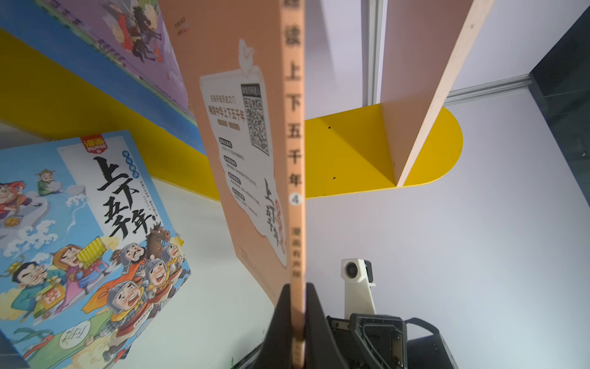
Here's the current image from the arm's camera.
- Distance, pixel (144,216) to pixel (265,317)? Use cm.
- 50.4 cm
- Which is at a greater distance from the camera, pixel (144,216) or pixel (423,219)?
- pixel (423,219)
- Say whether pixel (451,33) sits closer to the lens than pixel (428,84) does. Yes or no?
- yes
